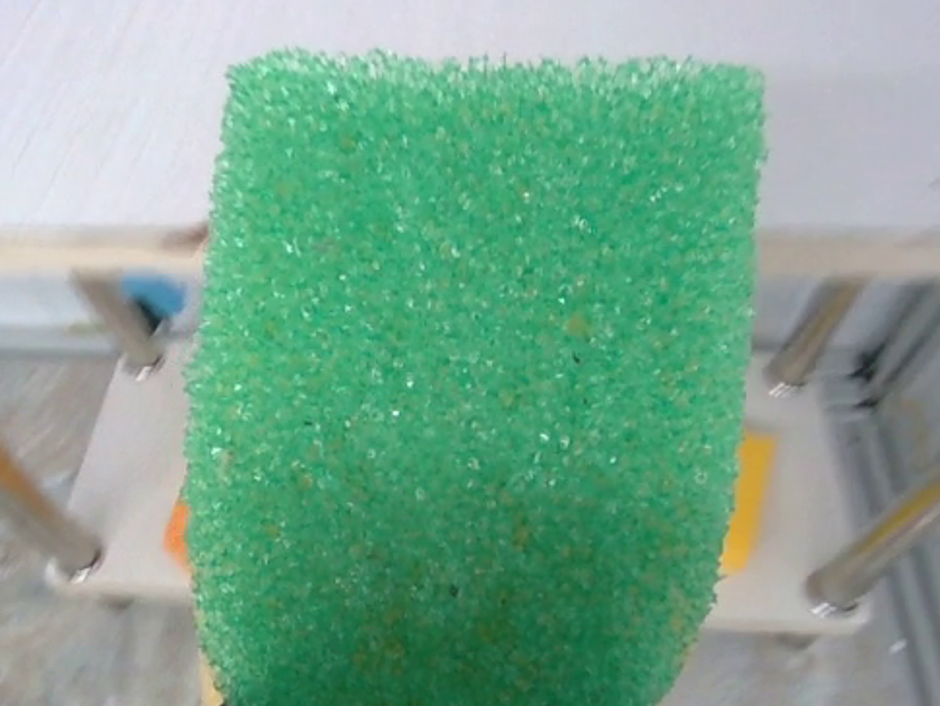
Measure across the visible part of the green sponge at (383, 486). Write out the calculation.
Physical size ≈ 6.1 cm
Edge pixels: (189, 472), (728, 512)
Size in the image = sqrt((728 - 189)^2 + (512 - 472)^2) = 540 px
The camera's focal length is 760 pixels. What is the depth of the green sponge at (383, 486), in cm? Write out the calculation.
Depth = focal length * physical size / size in the image = 760 * 6.1 / 540 = 8.6 cm
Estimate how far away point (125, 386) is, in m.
0.552
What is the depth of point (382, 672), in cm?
8.6
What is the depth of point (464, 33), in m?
0.260
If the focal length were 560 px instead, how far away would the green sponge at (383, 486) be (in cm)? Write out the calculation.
Depth = focal length * physical size / size in the image = 560 * 6.1 / 540 = 6.3 cm
